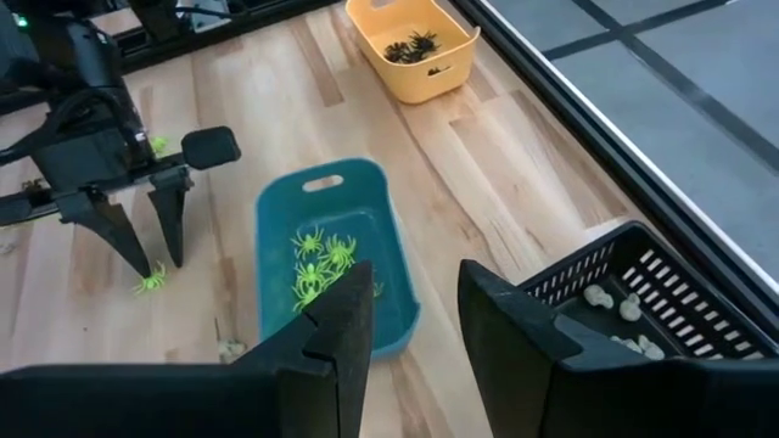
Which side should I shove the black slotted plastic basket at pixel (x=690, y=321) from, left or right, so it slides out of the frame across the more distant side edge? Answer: right
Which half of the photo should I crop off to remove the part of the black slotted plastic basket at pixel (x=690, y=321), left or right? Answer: right
